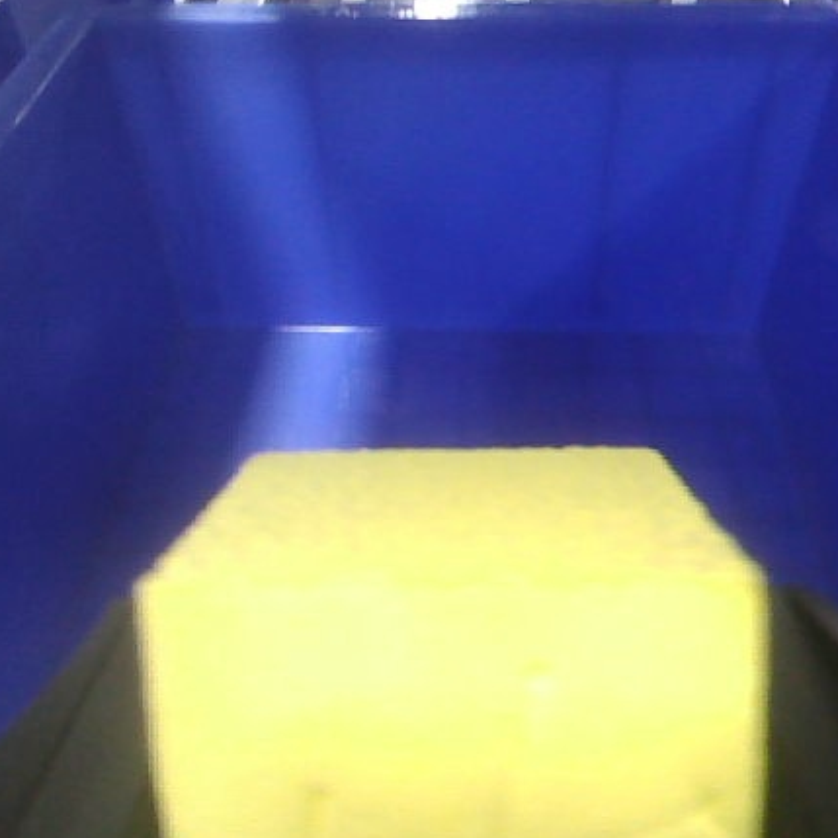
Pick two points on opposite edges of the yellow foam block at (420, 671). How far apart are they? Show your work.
True size ≈ 5.4 cm
Opposite edges: (147, 671), (764, 671)
Size in the image = 764 - 147 = 617 px
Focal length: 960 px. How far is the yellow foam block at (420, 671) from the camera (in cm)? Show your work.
Distance = focal length × true size / size in the image = 960 × 5.4 / 617 = 8.4 cm
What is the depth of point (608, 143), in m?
0.466
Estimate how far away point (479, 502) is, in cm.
10.0
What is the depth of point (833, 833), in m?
0.080
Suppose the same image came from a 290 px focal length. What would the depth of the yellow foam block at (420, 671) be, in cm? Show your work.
Distance = focal length × true size / size in the image = 290 × 5.4 / 617 = 2.5 cm
